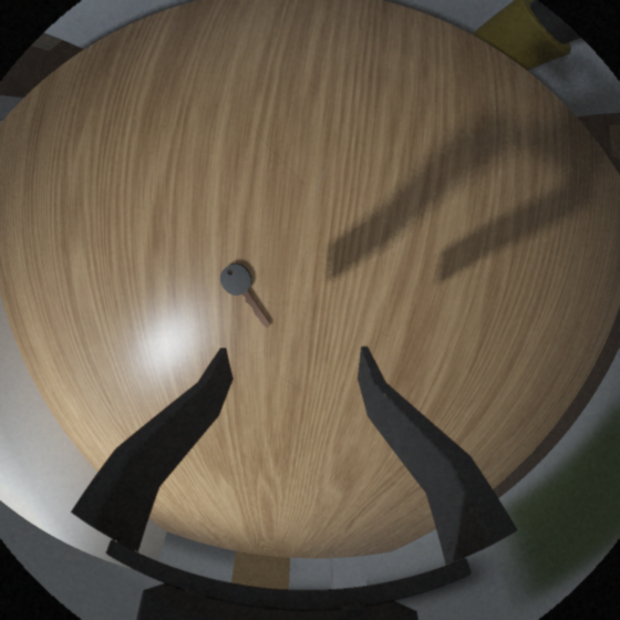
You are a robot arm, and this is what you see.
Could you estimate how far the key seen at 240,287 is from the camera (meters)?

0.163 meters.

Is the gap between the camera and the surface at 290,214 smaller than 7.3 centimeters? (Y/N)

N.

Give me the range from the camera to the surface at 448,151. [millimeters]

I'd estimate 123 millimeters.

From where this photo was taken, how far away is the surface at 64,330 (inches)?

It's 7.3 inches away.

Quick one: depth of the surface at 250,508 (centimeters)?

34.9 centimeters or so.

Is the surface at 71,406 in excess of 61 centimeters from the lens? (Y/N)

N.

